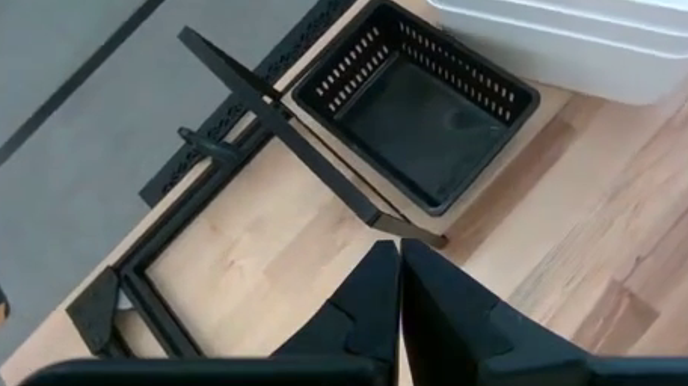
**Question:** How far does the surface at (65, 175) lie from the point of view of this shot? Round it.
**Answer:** Close to 67 in.

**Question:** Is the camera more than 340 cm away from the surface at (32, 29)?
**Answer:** No

